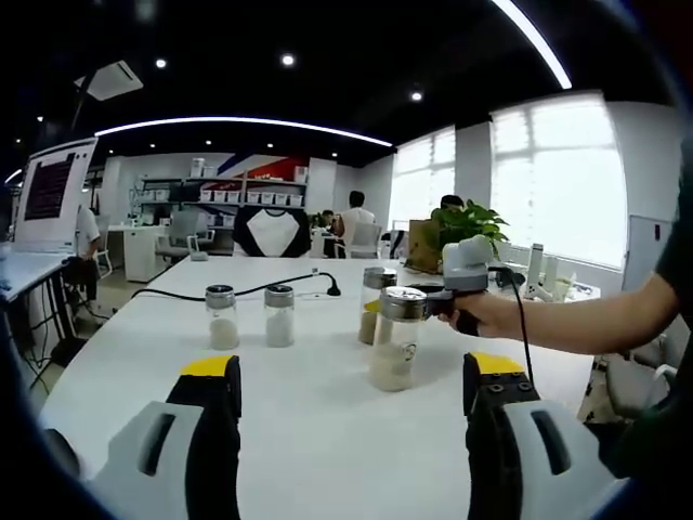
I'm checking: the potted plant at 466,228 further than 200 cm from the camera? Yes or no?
No.
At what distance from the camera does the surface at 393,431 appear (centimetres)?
Approx. 17.3 cm.
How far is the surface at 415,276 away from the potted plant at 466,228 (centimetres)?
Approx. 30.3 cm.
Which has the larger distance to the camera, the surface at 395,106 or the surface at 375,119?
The surface at 375,119.
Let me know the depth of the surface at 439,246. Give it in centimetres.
Approx. 95.8 cm.
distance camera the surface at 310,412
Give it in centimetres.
Approx. 19.4 cm.
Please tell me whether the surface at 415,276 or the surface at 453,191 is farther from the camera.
The surface at 453,191.
